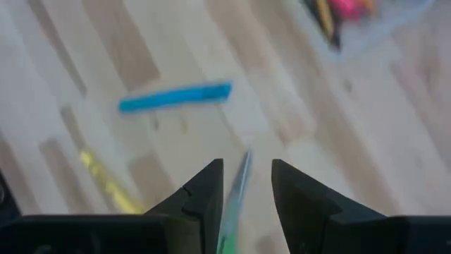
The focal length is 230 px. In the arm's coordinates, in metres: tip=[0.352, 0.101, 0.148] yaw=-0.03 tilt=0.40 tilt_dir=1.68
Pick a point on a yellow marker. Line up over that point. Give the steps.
Yellow marker: pixel (107, 183)
Where the gripper would land: (242, 148)
Offset right in the image ≈ -0.160 m
Offset up in the image ≈ -0.042 m
Image right, in the arm's axes = (cos(yaw), sin(yaw)) = (cos(-0.03), sin(-0.03)) = (1.000, -0.030)
Image up, in the arm's axes = (-sin(yaw), cos(yaw)) = (0.030, 1.000)
Move = offset right × image right + offset up × image up = -0.160 × (1.000, -0.030) + (-0.042) × (0.030, 1.000) = (-0.161, -0.037) m
Target = tip + move = (0.352, 0.101) + (-0.161, -0.037) = (0.191, 0.064) m
Distance to move = √((-0.161)² + (-0.037)²) = 0.165 m
Lined up before moving (within 0.02 m)? 0.165 ≥ 0.02, so no
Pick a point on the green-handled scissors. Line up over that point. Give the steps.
Green-handled scissors: pixel (230, 215)
Where the gripper would land: (242, 148)
Offset right in the image ≈ -0.014 m
Offset up in the image ≈ -0.079 m
Image right, in the arm's axes = (cos(yaw), sin(yaw)) = (cos(-0.03), sin(-0.03)) = (1.000, -0.030)
Image up, in the arm's axes = (-sin(yaw), cos(yaw)) = (0.030, 1.000)
Move = offset right × image right + offset up × image up = -0.014 × (1.000, -0.030) + (-0.079) × (0.030, 1.000) = (-0.016, -0.079) m
Target = tip + move = (0.352, 0.101) + (-0.016, -0.079) = (0.336, 0.022) m
Distance to move = √((-0.016)² + (-0.079)²) = 0.081 m
Lined up before moving (within 0.02 m)? 0.081 ≥ 0.02, so no
